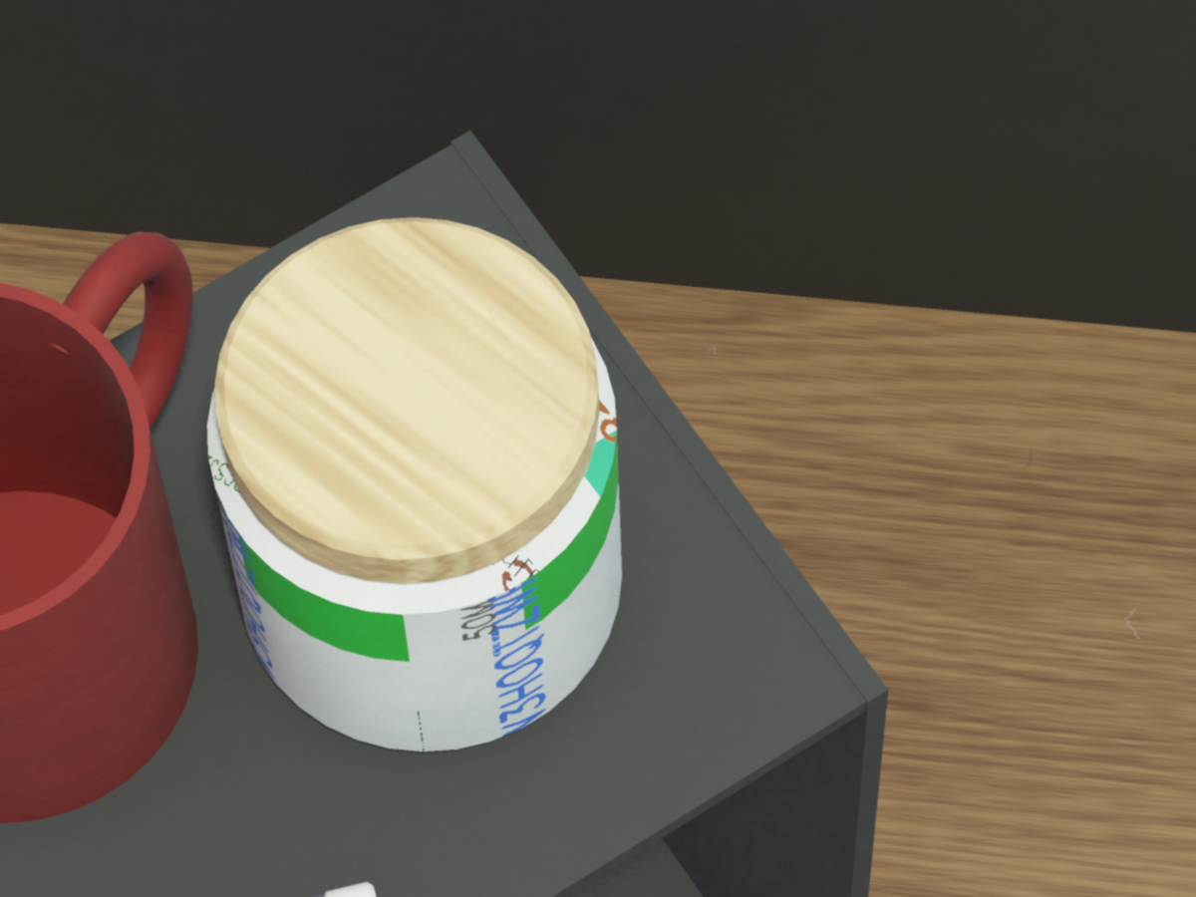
A straight line from the mug @ (58, 502) to the point at (215, 106) would be 27 cm long.
The depth at the mug @ (58, 502) is 96 cm.
Judging by eye, the jar @ (419, 483) is 85 cm from the camera.
When the point at (918, 715) and the point at (638, 711) are compared by distance to the camera, the closer is the point at (638, 711).
The distance between the camera and the point at (846, 282) comes out to 126 cm.
The jar @ (419, 483) and the point at (701, 853) sit about 32 cm from each other.
Looking through the camera, the point at (85, 539) is about 95 cm away.
